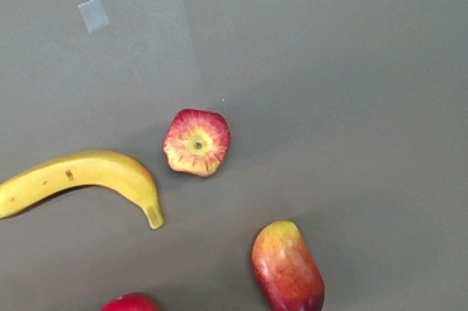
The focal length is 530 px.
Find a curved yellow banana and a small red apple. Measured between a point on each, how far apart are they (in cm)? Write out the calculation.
Curved yellow banana: at (112, 170), depth ~ 54.7 cm
Small red apple: at (197, 143), depth ~ 51.0 cm
Gap across the image ~ 8.9 cm
Depth gap = 54.7 - 51.0 = 3.7 cm
Straight-line distance = sqrt(gap across the image**2 + depth gap**2) = sqrt(8.9**2 + 3.7**2) = 9.6 cm
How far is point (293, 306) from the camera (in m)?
0.55
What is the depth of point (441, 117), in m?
0.57
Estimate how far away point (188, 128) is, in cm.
50.8
